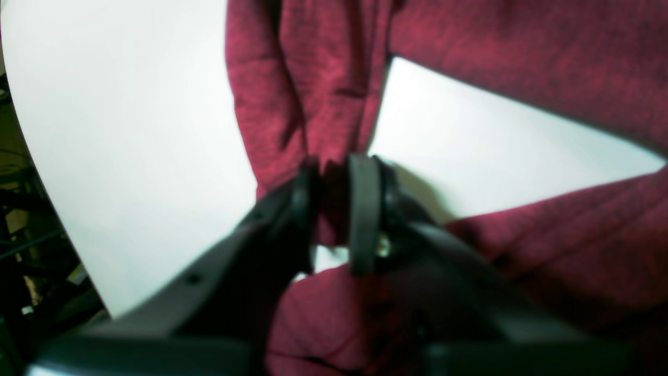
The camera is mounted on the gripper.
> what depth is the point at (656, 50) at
7.2 cm.
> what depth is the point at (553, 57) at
8.1 cm.
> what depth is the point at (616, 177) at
8.1 cm.
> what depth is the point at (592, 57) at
7.8 cm.
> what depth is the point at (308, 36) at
10.7 cm.
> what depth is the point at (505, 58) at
8.6 cm.
